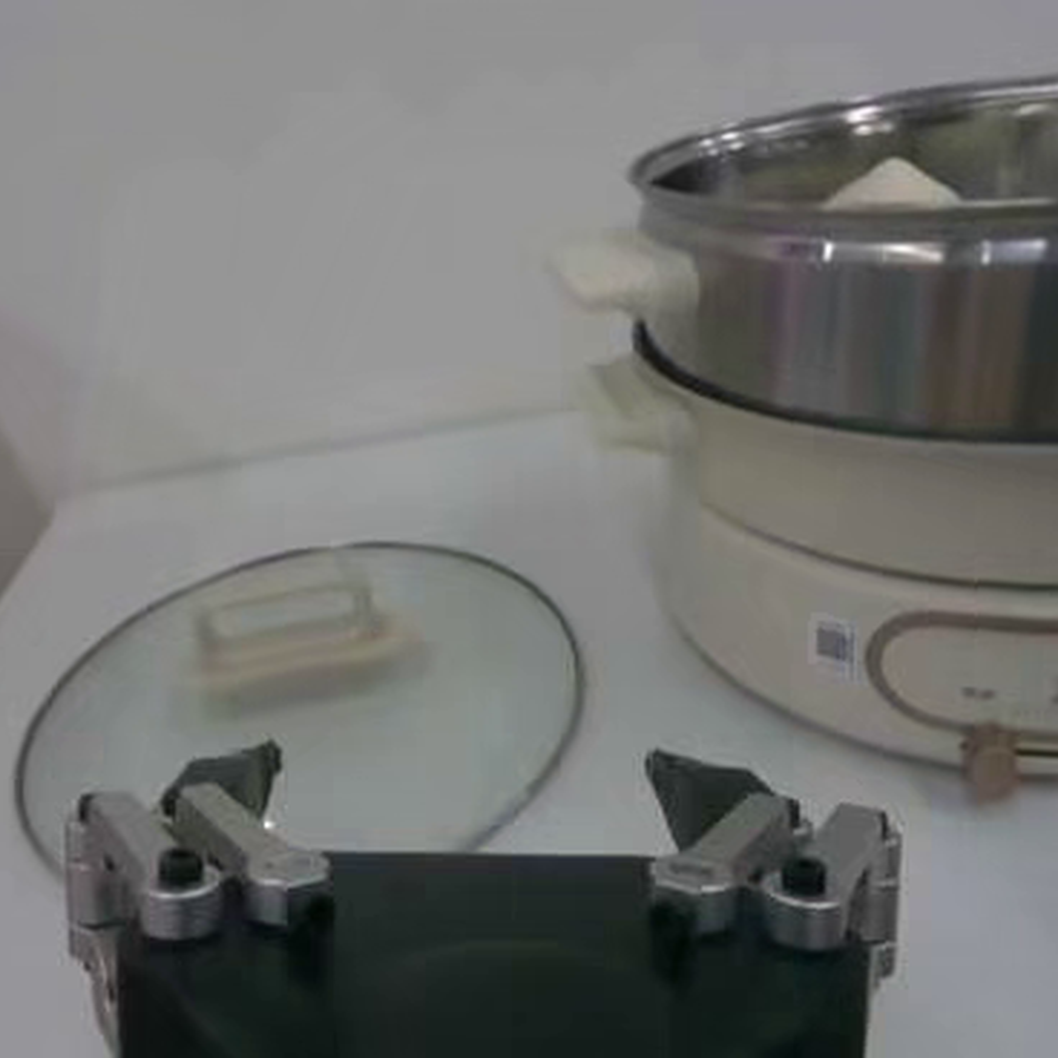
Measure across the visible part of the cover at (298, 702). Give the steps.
Actual size ≈ 28.2 cm
Edges: (30, 720), (581, 685)
Apparent size = √((581 - 30)² + (720 - 685)²) = 552 px
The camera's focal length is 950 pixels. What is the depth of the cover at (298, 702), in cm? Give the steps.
Depth = focal length · actual size / apparent size = 950 · 28.2 / 552 = 48.5 cm
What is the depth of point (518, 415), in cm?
73.9
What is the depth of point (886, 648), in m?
0.355
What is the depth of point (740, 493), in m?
0.376
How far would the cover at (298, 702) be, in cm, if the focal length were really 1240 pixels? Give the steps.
Depth = focal length · actual size / apparent size = 1240 · 28.2 / 552 = 63.3 cm
